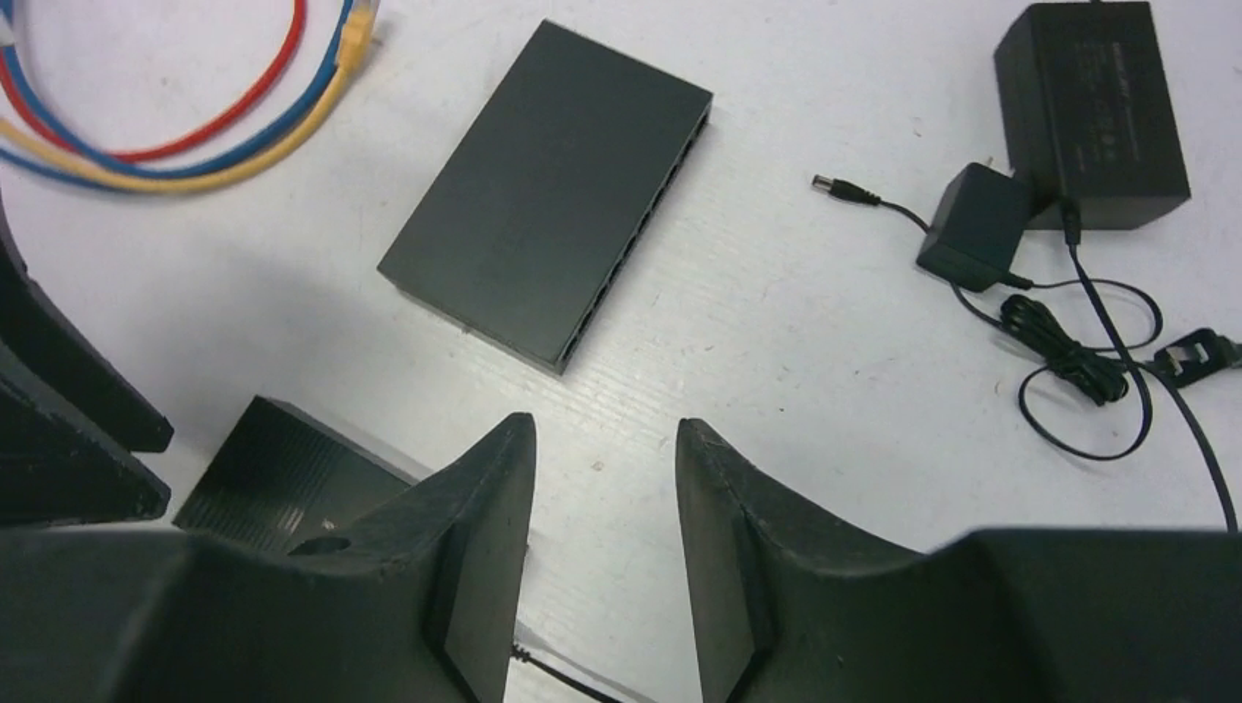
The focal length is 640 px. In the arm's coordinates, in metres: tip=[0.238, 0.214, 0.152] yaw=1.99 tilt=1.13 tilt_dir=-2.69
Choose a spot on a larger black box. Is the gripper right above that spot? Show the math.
Larger black box: at (514, 240)
Going straight down, the gripper lands at: (629, 471)
Offset right in the image: about -0.053 m
Offset up in the image: about 0.106 m
Image right, in the arm's axes = (cos(yaw), sin(yaw)) = (cos(1.99), sin(1.99)) = (-0.407, 0.913)
Image up, in the arm's axes = (-sin(yaw), cos(yaw)) = (-0.913, -0.407)
Move = offset right * image right + offset up * image up = -0.053 * (-0.407, 0.913) + 0.106 * (-0.913, -0.407) = (-0.075, -0.092) m
Goal = tip + move = (0.238, 0.214) + (-0.075, -0.092) = (0.163, 0.122) m
Distance to move = sqrt((-0.075)^2 + (-0.092)^2) = 0.119 m
Lined up (within 0.02 m)? 0.119 >= 0.02, so no
